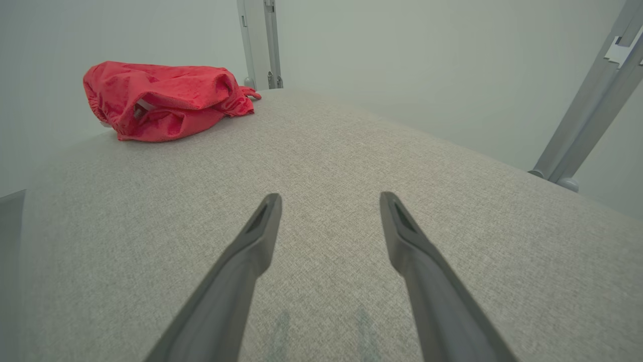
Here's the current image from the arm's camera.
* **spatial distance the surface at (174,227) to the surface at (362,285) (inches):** 6
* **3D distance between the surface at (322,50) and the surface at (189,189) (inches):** 27
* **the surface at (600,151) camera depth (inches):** 16
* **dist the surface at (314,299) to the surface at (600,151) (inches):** 22
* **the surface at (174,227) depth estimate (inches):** 8
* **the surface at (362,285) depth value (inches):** 6
